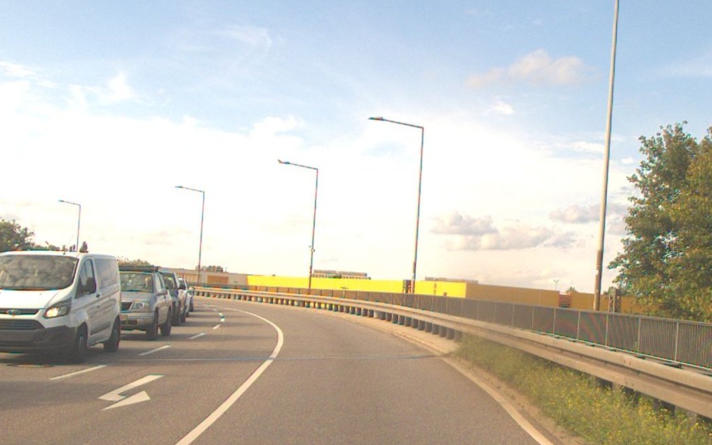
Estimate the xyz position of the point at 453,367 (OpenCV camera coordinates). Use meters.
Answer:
(1.86, 2.62, 21.04)

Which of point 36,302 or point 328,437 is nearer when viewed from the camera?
point 328,437

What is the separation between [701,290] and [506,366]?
413 inches

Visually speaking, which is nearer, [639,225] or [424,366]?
[424,366]

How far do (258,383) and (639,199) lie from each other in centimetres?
1516

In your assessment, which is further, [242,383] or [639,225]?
[639,225]

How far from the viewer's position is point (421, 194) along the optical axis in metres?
52.4

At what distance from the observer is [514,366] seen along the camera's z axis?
55.3ft

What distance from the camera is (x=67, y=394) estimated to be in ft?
48.1

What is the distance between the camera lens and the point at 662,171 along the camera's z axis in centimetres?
2848

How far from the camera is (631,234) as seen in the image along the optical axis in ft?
93.9

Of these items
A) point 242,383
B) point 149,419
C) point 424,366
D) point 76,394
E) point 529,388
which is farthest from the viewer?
point 424,366

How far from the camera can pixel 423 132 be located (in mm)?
52553

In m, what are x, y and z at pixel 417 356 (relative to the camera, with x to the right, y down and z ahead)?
(1.35, 2.78, 24.19)

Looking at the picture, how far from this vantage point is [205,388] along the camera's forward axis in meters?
16.1

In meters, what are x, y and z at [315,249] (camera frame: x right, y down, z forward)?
(-2.64, 1.68, 72.70)

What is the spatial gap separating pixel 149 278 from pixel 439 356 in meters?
8.49

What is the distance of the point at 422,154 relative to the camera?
52395 mm

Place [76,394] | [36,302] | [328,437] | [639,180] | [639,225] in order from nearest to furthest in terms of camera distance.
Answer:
1. [328,437]
2. [76,394]
3. [36,302]
4. [639,225]
5. [639,180]

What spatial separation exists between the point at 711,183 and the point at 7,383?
15568mm

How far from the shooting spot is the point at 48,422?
1181 centimetres

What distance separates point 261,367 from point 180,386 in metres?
3.68

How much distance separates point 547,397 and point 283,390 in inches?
188
